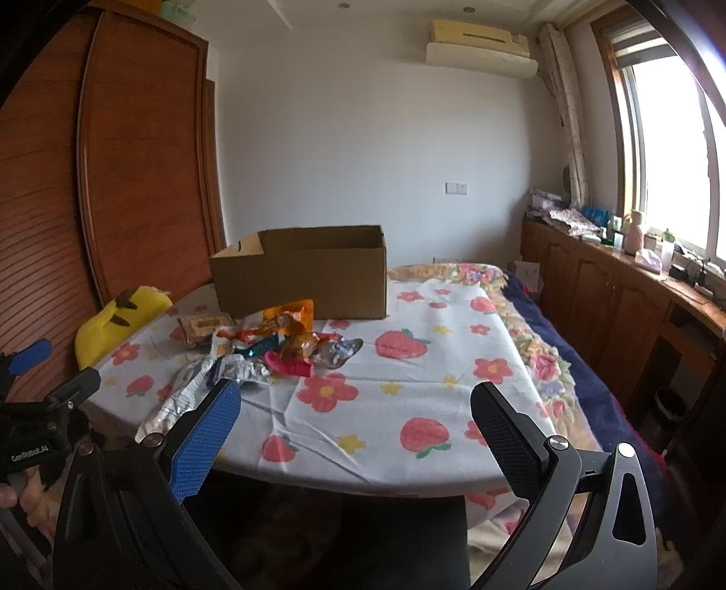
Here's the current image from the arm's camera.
- How far back from the lens is the surface at (237, 424), in centimetres? A rough figure will do.
- 26 cm
- From the camera's point of view, which is nearer: the surface at (301, 209) or the box located at (304, 282)?
- the box located at (304, 282)
- Not the pixel distance, the real one: how far is the surface at (301, 209) from the box located at (304, 282), in centimetres? A rough figure will do.
- 185 cm
- Where along the depth axis is the surface at (360, 131), counting from the camera, in centimetres? A rough figure will do.
- 182 cm
- Identify the one closer to the camera: the surface at (329, 414) or the surface at (232, 259).
- the surface at (329, 414)
- Depth estimate for the surface at (487, 319), please. Report lengths in centimetres. A rough figure will do.
- 45 cm
- Find the distance between the surface at (492, 428) and the camera. Report lengths in centimetres. A rough figure will do.
- 9 cm
